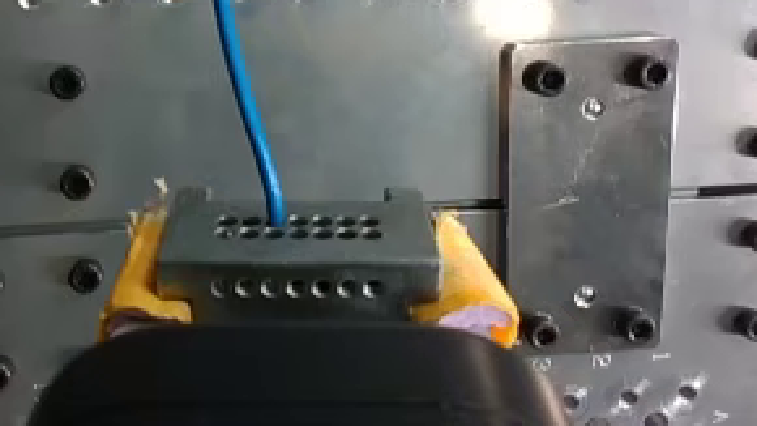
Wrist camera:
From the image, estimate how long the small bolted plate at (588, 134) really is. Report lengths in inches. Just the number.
3.9
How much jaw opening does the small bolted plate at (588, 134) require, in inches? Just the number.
2.0
